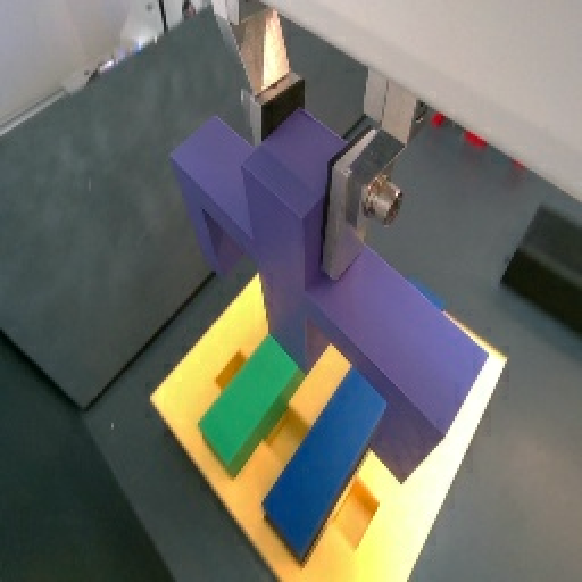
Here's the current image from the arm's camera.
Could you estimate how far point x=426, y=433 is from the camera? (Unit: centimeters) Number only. 13.3
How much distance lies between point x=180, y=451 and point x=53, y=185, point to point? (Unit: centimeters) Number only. 24.2
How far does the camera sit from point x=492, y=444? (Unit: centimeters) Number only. 33.9
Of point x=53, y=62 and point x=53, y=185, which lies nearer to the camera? point x=53, y=185
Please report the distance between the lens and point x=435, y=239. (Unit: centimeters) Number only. 45.9
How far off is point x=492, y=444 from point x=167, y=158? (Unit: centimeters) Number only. 41.7
